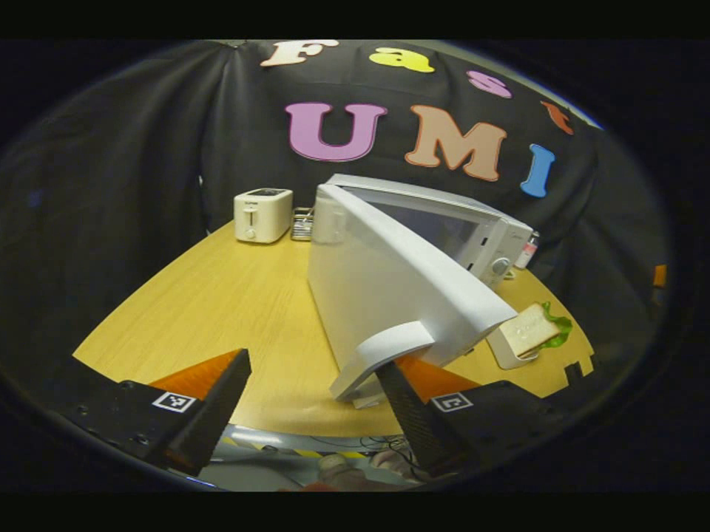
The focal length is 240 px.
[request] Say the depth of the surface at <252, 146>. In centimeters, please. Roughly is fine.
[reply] About 65 centimeters.
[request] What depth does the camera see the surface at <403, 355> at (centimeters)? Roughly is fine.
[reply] About 13 centimeters.
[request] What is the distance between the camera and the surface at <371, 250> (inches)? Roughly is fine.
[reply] About 8 inches.
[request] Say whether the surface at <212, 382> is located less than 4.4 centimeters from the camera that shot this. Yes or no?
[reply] No.
